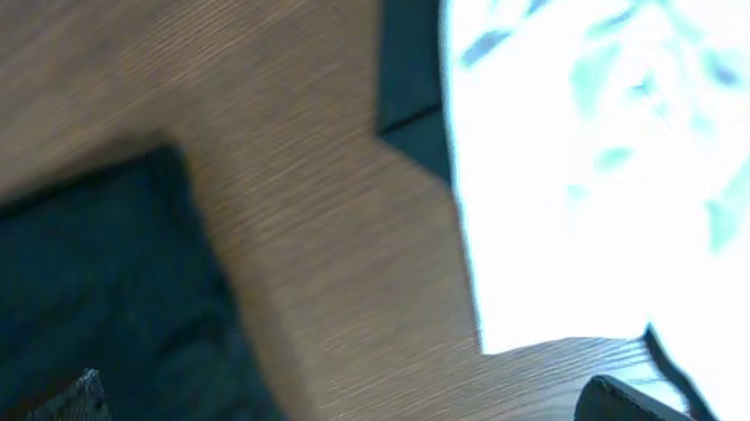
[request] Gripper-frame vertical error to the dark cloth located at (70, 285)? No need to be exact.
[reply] The TCP, moving up or down in gripper coordinates to center on the dark cloth located at (70, 285), needs to go 4 inches down.
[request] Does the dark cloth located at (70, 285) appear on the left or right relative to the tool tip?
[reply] Easy: left.
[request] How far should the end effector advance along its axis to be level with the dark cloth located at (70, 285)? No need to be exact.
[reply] The dark cloth located at (70, 285) is 7 inches ahead.
